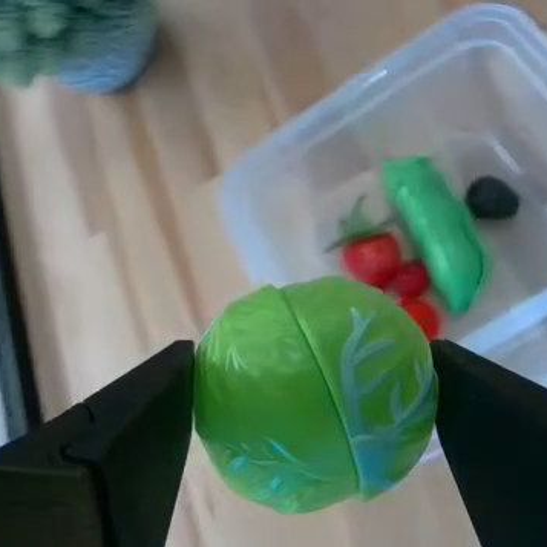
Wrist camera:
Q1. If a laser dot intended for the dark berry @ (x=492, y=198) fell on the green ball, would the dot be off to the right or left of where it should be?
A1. left

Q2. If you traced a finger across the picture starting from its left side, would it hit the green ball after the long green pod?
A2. no

